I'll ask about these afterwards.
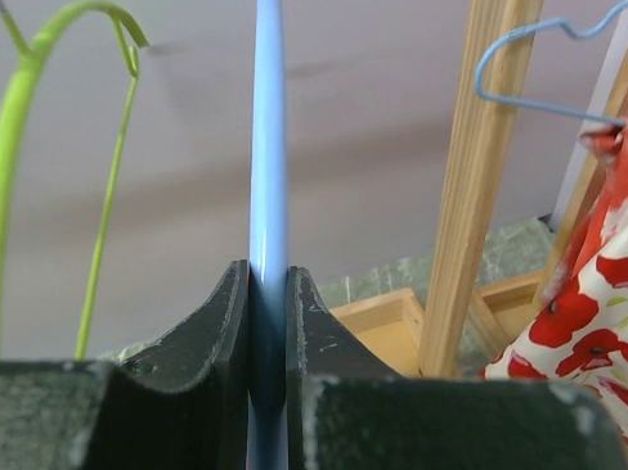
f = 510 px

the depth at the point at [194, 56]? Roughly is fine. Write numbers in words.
Forty-seven centimetres

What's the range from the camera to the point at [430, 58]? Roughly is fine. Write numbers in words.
Fifty-six centimetres

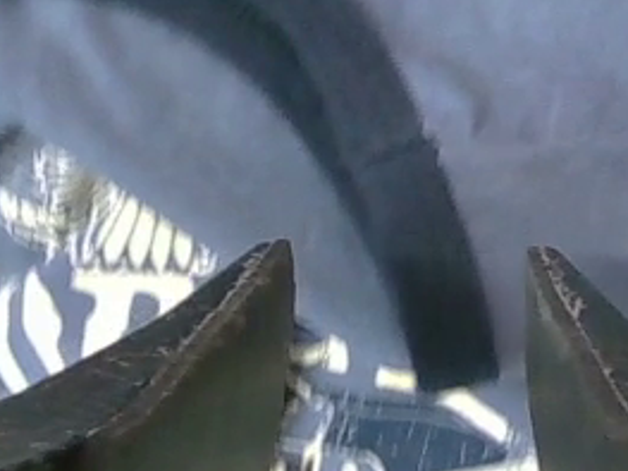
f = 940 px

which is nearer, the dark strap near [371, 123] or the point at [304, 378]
The dark strap near [371, 123]

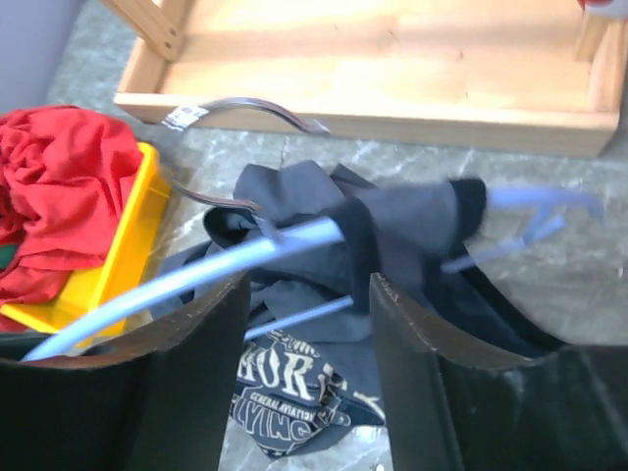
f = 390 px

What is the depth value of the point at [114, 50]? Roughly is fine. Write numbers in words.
Sixty-four centimetres

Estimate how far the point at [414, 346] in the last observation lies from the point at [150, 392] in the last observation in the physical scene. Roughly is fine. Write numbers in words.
Five centimetres

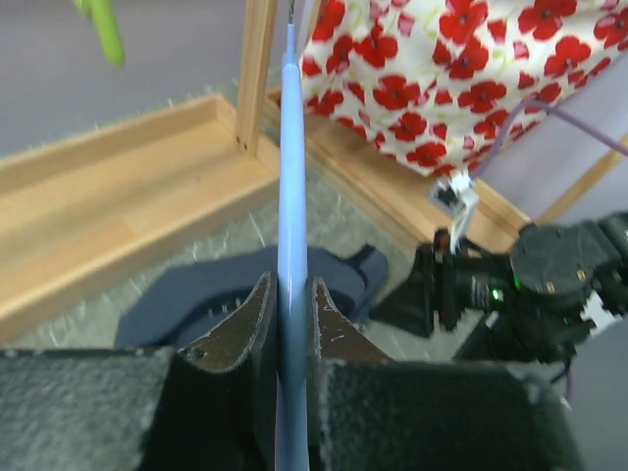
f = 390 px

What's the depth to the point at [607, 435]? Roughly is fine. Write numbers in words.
Fifty-four centimetres

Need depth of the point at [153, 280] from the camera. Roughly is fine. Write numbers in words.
Fifty centimetres

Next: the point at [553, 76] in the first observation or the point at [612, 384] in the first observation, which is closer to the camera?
The point at [612, 384] in the first observation

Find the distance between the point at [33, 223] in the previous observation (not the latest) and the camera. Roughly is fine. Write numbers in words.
Forty-nine centimetres

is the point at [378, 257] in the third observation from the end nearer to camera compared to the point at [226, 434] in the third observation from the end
No

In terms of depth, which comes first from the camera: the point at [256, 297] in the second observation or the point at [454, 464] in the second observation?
The point at [256, 297] in the second observation

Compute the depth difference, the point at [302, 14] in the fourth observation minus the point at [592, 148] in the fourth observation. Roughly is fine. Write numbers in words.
Twenty-five centimetres

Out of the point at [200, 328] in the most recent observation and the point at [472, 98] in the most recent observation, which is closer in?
The point at [200, 328] in the most recent observation

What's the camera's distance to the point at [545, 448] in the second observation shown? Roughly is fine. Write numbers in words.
Twelve centimetres

